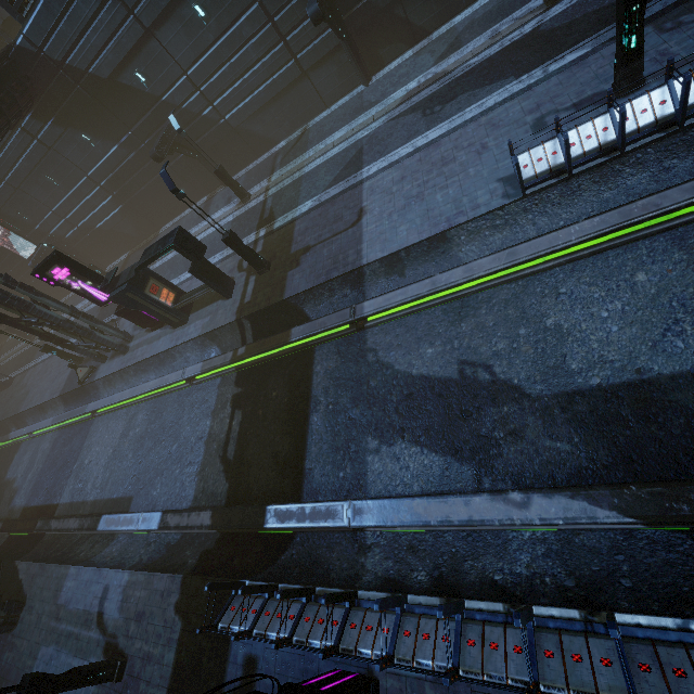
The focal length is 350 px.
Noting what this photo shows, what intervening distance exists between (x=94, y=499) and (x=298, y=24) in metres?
27.2

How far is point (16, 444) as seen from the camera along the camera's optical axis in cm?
2869

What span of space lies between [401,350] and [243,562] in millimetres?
8267

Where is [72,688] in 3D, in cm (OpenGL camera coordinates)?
(-749, -929, -945)

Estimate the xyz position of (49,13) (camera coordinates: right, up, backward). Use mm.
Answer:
(-15615, 17492, -18203)

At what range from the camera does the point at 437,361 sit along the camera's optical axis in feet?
35.1

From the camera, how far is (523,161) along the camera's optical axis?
1018 centimetres

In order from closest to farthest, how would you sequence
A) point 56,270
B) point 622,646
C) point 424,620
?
point 622,646 < point 424,620 < point 56,270

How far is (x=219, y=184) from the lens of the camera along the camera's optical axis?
2678 centimetres

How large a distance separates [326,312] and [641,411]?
1027 cm

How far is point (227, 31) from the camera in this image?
61.6 feet

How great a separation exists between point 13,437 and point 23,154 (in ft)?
70.4

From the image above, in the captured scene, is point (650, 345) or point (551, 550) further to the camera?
point (650, 345)

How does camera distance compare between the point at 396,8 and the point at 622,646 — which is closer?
the point at 622,646

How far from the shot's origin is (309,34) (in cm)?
1862

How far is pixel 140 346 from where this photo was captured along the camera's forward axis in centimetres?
2102

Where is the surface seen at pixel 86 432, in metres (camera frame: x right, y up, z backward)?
(-16.78, -5.48, -22.33)

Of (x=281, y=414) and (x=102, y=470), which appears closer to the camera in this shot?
(x=281, y=414)

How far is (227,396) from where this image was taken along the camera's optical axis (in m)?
15.8

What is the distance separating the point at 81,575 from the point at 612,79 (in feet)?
84.0

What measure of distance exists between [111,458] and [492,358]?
797 inches

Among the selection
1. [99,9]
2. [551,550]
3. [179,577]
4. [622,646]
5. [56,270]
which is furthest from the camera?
[99,9]

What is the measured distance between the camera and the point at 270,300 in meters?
15.4
